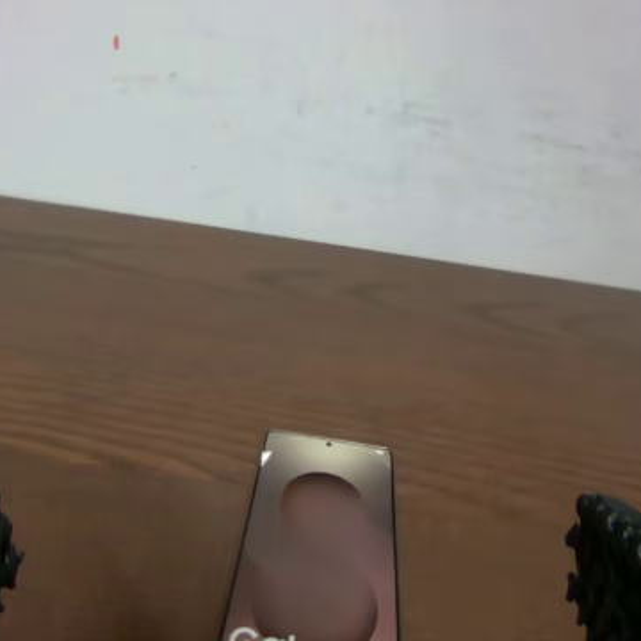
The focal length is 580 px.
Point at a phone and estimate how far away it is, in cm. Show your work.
Pixel: (316, 572)
Edges: (244, 535), (394, 535)
Size in pixels = 394 − 244 = 150 px
Physical size ≈ 7.6 cm
Distance = focal length × physical size / size in pixels = 580 × 7.6 / 150 = 29.4 cm
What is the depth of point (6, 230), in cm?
53.3
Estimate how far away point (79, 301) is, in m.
0.449
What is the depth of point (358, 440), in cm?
36.1
